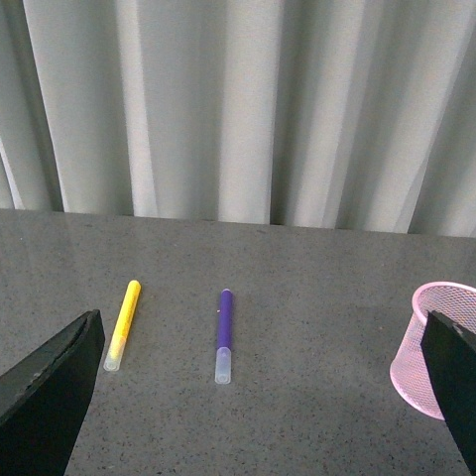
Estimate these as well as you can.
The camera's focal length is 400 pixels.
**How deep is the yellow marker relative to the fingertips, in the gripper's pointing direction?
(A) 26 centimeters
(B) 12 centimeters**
A

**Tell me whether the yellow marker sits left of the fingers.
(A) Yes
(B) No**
A

